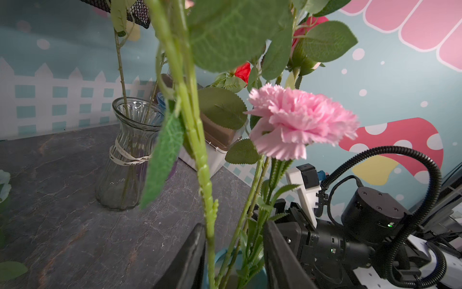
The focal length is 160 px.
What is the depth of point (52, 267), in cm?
24.6
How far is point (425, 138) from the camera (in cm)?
47.9
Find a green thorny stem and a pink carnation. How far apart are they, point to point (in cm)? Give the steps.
Green thorny stem: at (251, 198), depth: about 15.5 cm
Pink carnation: at (302, 118), depth: about 8.5 cm
Offset in the image plane: about 6.5 cm
Depth offset = 15.5 - 8.5 = 7.0 cm
Straight-line distance = sqrt(offset in the image plane^2 + depth offset^2) = sqrt(6.5^2 + 7.0^2) = 9.6 cm
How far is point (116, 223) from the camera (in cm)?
33.2
